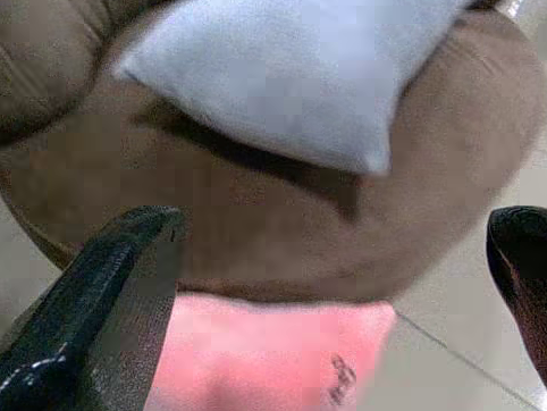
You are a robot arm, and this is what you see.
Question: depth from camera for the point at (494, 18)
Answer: 694 millimetres.

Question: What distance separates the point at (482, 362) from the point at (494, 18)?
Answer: 561 millimetres.

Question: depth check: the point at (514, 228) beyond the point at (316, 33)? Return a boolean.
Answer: False

